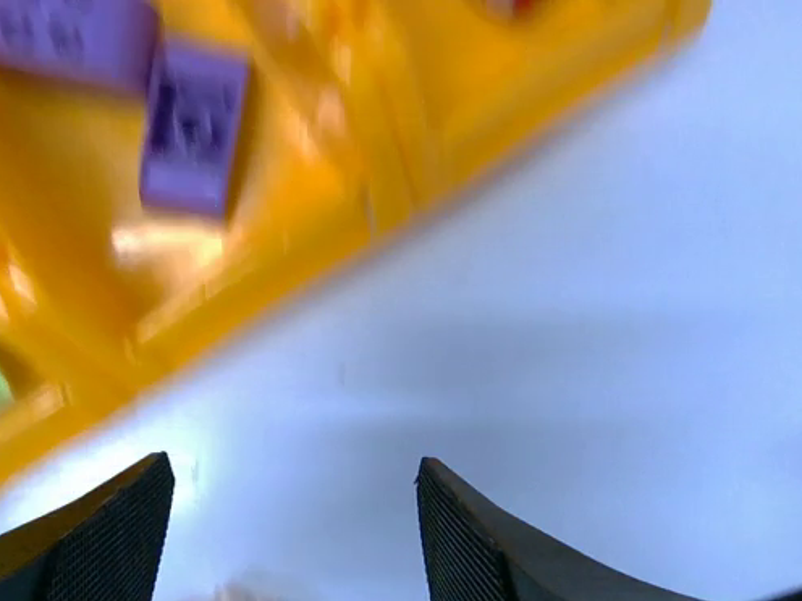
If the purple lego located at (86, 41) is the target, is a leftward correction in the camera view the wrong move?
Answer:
no
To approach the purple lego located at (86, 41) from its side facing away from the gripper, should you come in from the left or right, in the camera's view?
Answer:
left
